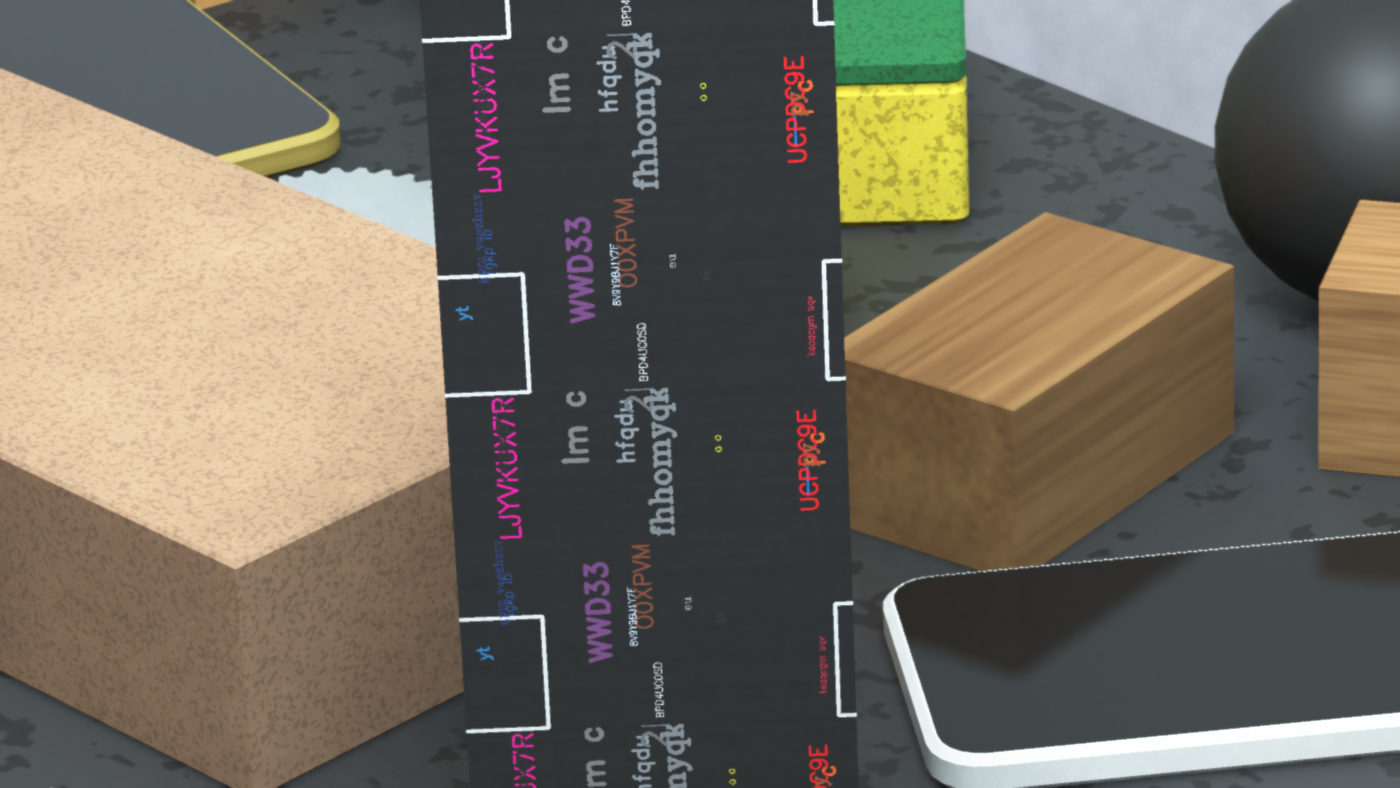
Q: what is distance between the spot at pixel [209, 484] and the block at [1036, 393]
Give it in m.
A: Approximately 0.16 meters.
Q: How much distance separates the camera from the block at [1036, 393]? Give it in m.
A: Approximately 1.21 meters.
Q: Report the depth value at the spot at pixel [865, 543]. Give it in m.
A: Approximately 1.24 meters.
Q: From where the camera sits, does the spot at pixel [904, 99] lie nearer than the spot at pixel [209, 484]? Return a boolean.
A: False
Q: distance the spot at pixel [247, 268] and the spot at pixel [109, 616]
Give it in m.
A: Approximately 0.10 meters.
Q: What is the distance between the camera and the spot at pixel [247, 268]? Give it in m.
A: Approximately 1.25 meters.
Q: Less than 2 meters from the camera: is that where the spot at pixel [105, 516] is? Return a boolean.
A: True
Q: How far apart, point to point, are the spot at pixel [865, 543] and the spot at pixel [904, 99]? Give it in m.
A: Approximately 0.15 meters.
